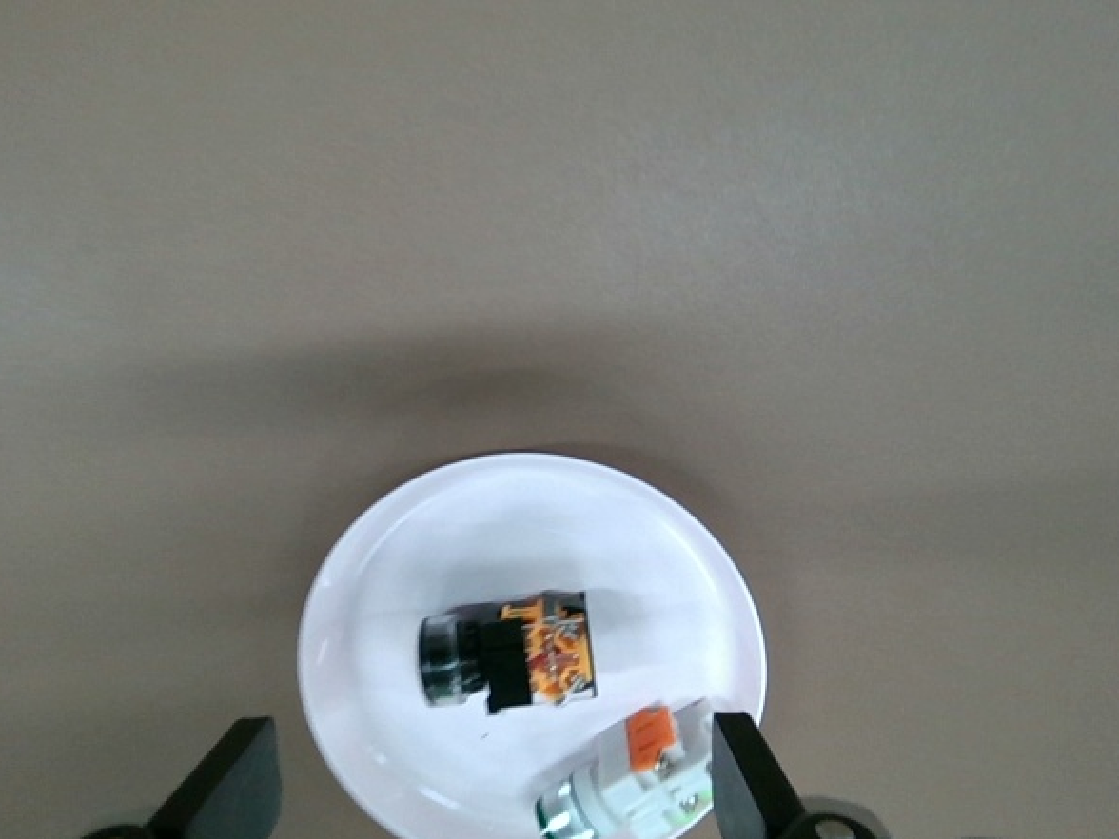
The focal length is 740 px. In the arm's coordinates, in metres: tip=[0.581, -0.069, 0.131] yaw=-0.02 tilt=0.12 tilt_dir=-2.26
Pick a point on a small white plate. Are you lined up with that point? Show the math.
Small white plate: pixel (510, 524)
Spot straight below the gripper: (535, 541)
Error right in the picture ≈ -0.010 m
Error up in the picture ≈ 0.008 m
Picture right, in the arm's axes = (cos(yaw), sin(yaw)) = (cos(-0.02), sin(-0.02)) = (1.000, -0.020)
Picture up, in the arm's axes = (-sin(yaw), cos(yaw)) = (0.020, 1.000)
Move = error right × picture right + error up × picture up = -0.010 × (1.000, -0.020) + 0.008 × (0.020, 1.000) = (-0.010, 0.008) m
Goal = tip + move = (0.581, -0.069) + (-0.010, 0.008) = (0.571, -0.061) m
Length of the move = √((-0.010)² + 0.008²) = 0.013 m
Lined up (within 0.02 m)? 0.013 < 0.02, so yes
